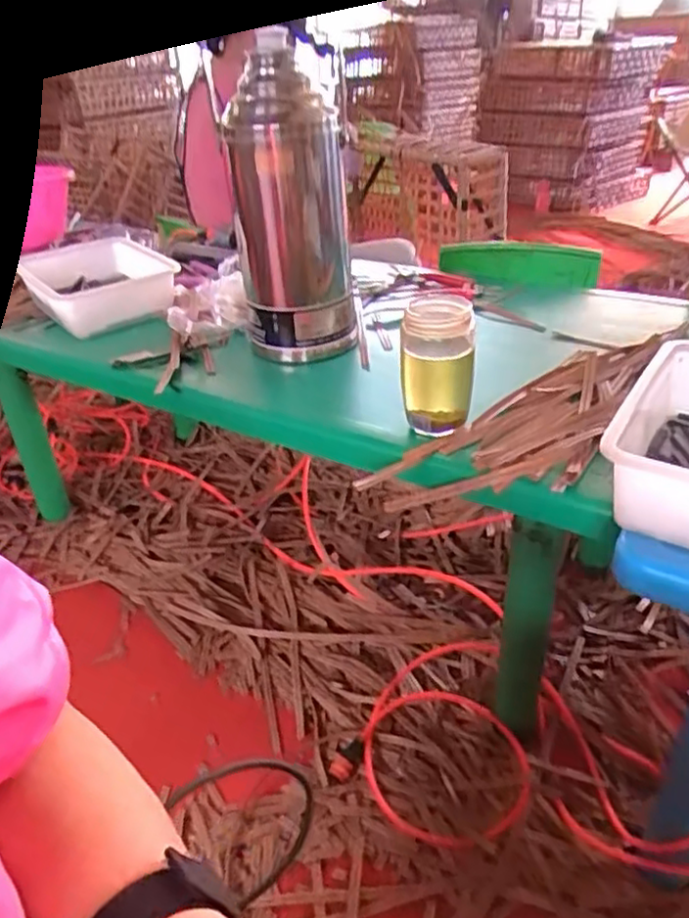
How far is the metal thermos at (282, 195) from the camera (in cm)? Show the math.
Opposite edges: (266, 27), (312, 363)
Actual size across the line of sight ≈ 42.7 cm
Size in pixels = √((312 − 266)² + (363 − 27)²) = 339 px
Focal length ≈ 680 px
Depth = focal length × actual size / size in pixels = 680 × 42.7 / 339 = 85.7 cm
